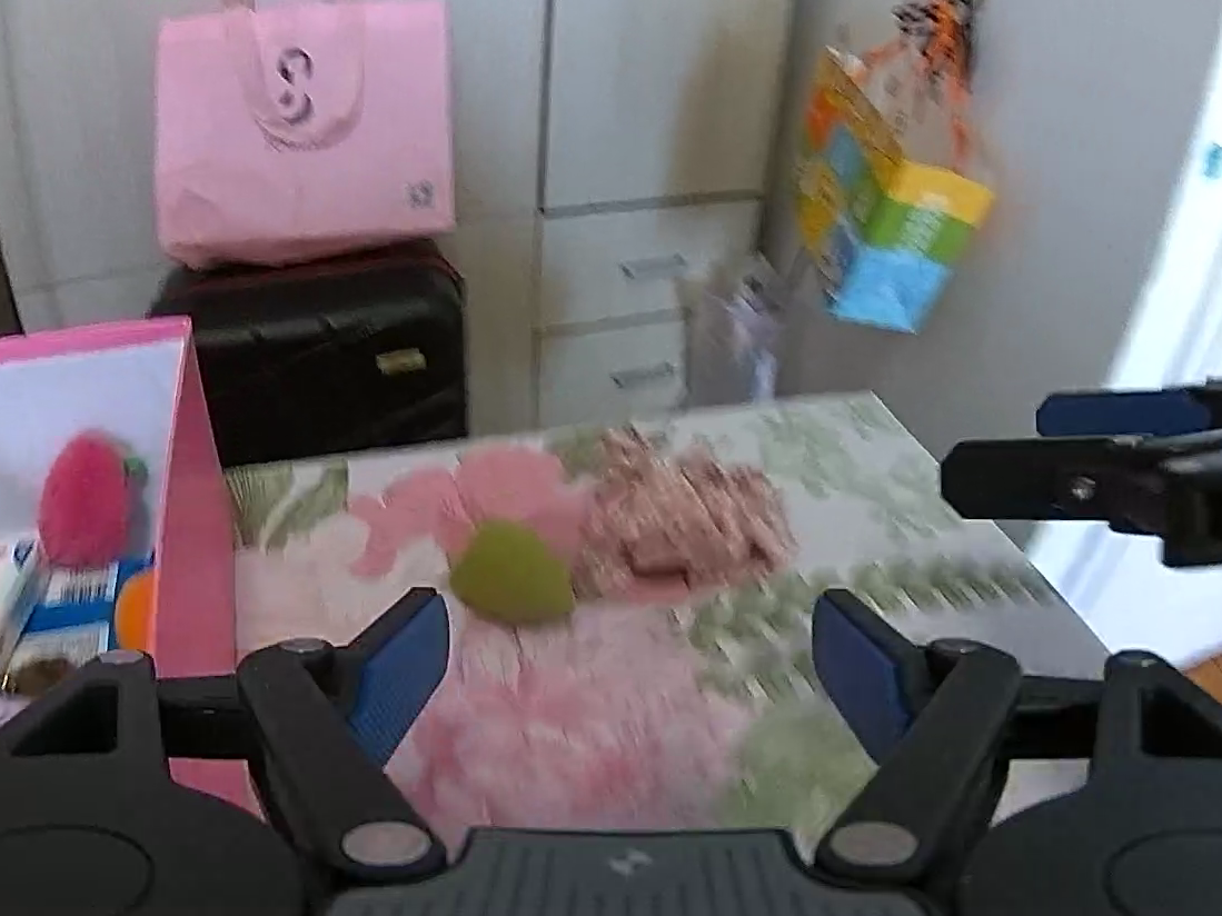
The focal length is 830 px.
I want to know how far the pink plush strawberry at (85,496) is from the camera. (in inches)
11.9
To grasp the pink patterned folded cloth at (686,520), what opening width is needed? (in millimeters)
96
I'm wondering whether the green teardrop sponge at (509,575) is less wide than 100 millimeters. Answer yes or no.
Yes
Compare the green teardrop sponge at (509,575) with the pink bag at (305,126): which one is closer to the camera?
green teardrop sponge
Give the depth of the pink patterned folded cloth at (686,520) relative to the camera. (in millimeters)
343
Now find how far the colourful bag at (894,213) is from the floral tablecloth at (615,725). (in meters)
0.611
